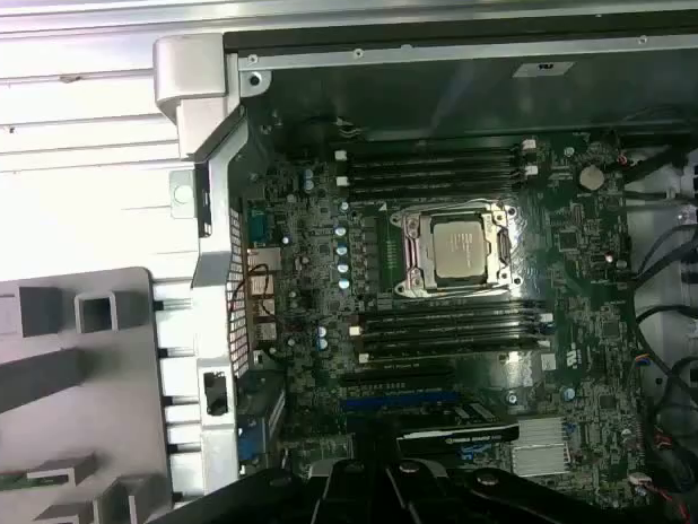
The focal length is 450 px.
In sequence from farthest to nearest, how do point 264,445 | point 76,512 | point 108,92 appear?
1. point 108,92
2. point 76,512
3. point 264,445

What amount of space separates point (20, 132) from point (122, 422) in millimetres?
258

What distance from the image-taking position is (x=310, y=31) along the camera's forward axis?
0.696 feet

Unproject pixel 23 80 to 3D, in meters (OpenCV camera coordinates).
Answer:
(-0.277, -0.154, 0.375)

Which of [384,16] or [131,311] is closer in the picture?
[131,311]

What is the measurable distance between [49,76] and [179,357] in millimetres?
263

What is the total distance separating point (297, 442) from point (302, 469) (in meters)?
0.027

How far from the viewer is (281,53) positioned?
0.693ft

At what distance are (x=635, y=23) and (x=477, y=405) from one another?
248 mm

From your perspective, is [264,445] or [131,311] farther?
[131,311]

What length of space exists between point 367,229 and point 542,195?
0.479ft

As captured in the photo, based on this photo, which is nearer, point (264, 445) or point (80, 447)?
point (264, 445)

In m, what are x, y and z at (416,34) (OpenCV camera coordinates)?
(0.032, -0.110, 0.215)

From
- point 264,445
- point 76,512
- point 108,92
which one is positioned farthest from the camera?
point 108,92

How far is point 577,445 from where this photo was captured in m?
0.356

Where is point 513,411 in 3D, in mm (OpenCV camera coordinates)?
(132, 120, 356)

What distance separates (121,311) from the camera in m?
0.333

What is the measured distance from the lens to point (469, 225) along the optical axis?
354 millimetres

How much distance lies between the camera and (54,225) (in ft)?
1.216

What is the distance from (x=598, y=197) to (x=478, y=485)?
329 millimetres

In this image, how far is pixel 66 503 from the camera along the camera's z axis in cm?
35.2

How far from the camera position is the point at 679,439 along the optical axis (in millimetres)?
353

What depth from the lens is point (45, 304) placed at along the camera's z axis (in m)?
0.348
